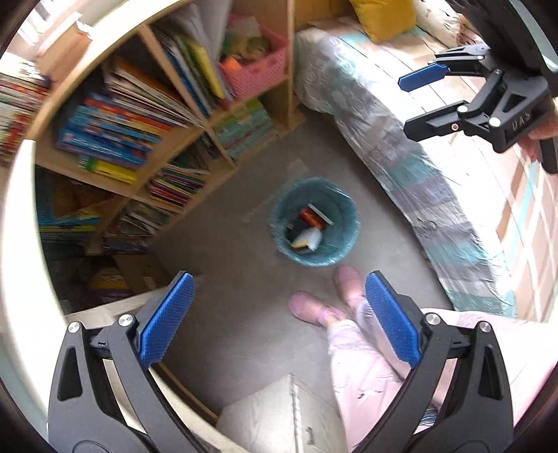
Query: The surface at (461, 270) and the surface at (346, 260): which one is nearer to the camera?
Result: The surface at (461, 270)
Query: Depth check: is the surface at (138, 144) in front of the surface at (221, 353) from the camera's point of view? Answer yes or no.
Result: Yes
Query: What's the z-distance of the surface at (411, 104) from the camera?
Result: ~41.7cm
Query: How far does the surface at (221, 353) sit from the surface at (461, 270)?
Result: ~99.2cm
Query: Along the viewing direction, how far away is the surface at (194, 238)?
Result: ~83.9cm
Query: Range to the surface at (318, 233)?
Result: ~70.8cm
